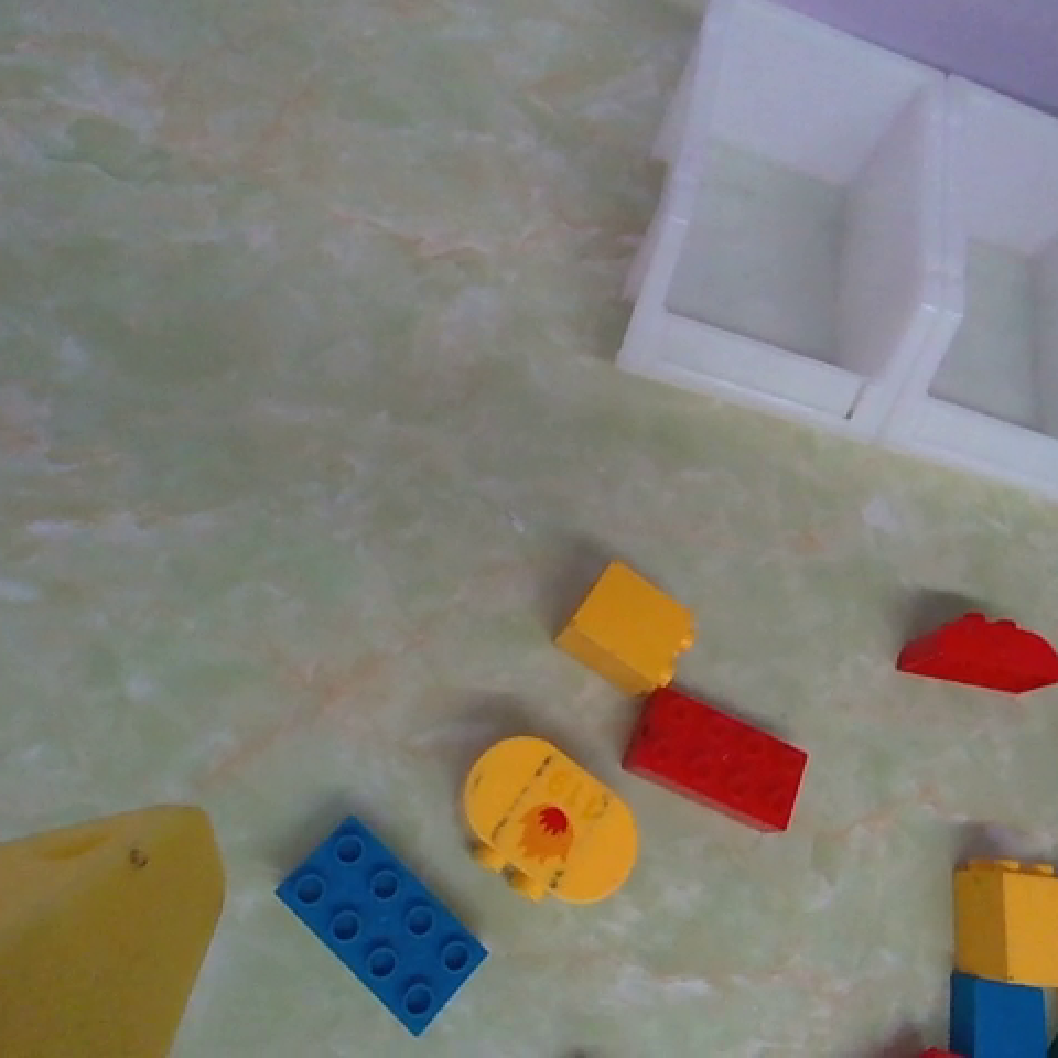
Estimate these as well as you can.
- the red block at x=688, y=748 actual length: 6.6 cm.
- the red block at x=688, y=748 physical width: 3.3 cm.
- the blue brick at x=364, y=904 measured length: 6.4 cm.
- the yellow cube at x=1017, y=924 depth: 32.4 cm.
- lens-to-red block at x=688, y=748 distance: 32.3 cm.
